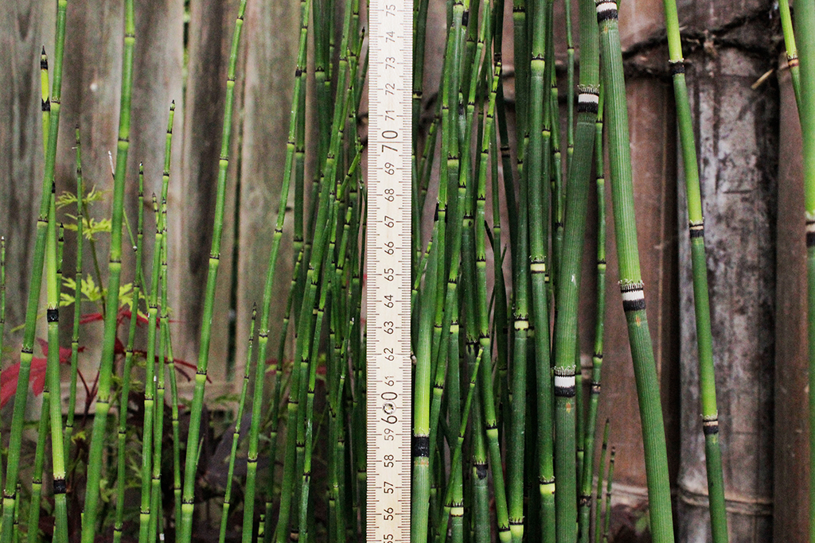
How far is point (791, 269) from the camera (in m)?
0.490
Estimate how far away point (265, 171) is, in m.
0.647
